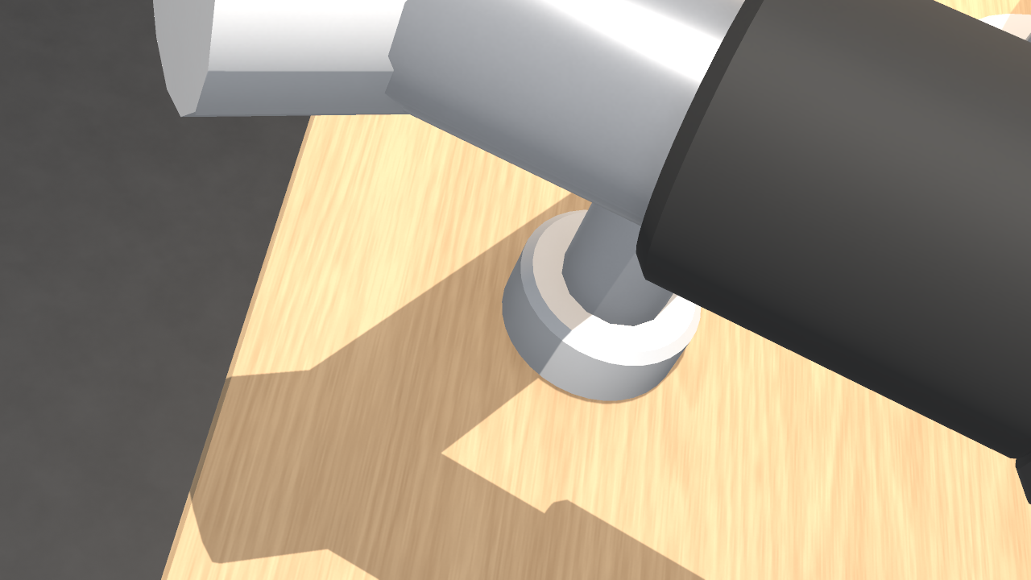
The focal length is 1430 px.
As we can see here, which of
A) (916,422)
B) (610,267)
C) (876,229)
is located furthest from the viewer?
(916,422)

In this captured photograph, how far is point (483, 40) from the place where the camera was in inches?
9.18

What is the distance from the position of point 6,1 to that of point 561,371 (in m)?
1.441

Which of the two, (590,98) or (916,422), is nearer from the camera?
(590,98)

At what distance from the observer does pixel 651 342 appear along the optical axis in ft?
1.902

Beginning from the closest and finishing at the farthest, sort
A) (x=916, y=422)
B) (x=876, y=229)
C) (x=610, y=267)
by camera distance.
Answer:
(x=876, y=229) < (x=610, y=267) < (x=916, y=422)

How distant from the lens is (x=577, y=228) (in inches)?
23.81

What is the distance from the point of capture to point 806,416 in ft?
2.059

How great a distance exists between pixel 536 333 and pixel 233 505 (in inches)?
5.50

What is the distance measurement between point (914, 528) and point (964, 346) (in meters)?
0.417

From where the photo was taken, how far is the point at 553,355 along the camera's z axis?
580 mm

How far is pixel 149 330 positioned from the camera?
5.192ft

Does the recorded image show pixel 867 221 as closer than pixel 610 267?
Yes

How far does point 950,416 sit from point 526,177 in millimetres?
444

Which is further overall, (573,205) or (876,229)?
(573,205)

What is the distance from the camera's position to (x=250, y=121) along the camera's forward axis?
1804 millimetres

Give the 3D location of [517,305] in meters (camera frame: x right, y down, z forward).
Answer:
(0.001, 0.006, 0.589)

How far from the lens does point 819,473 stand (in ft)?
2.005

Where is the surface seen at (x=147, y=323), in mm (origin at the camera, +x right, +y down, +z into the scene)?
(-408, 37, 1587)

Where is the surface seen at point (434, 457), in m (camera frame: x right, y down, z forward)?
(-0.032, 0.065, 0.559)

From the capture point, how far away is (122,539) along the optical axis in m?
1.432

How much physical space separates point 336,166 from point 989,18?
386 mm
